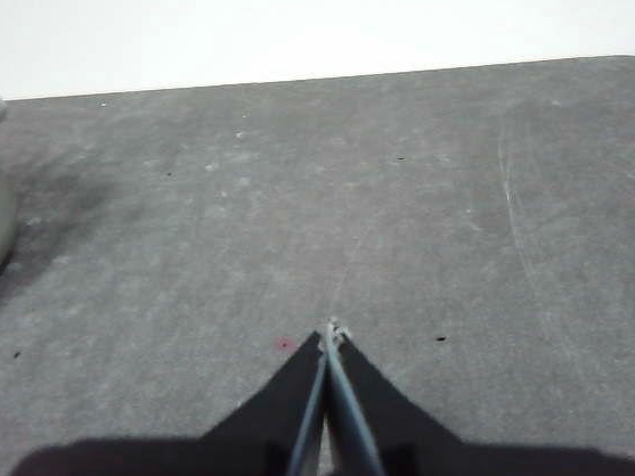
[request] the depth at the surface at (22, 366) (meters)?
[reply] 0.299m
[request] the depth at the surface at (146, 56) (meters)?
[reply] 0.722m
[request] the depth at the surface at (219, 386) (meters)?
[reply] 0.273m
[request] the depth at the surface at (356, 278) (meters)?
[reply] 0.340m
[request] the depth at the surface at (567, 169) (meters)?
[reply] 0.440m
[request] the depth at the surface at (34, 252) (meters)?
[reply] 0.402m
